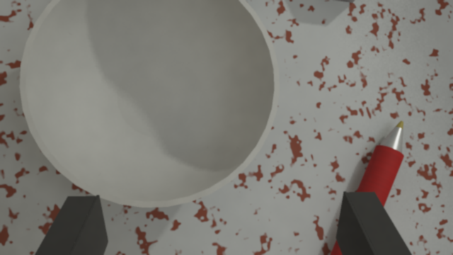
Measured against the claw, the bowl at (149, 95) lies left.
Aiming the tool tip at point (25, 87) without moving forward requires 9.8 centimetres to the left and 0.2 centimetres up.
The TCP must translate sideways to align with point (425, 93), by 15.0 centimetres to the right.
The separation between the fingertips and the marker measures 17.1 centimetres.
